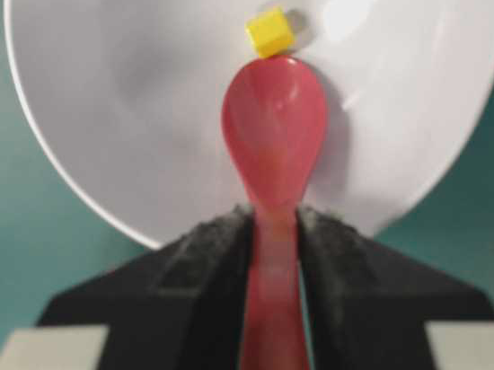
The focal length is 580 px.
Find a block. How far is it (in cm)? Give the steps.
Pixel: (269, 33)
Edges: (261, 14), (279, 52)
Span in the image = sqrt((279 - 261)**2 + (52 - 14)**2) = 42 px
Real span ~ 1.4 cm
Distance from the camera = focal length * real span / span in the image = 580 * 1.4 / 42 = 19.3 cm
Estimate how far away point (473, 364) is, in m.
0.075
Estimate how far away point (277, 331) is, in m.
0.148
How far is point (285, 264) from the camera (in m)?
0.159
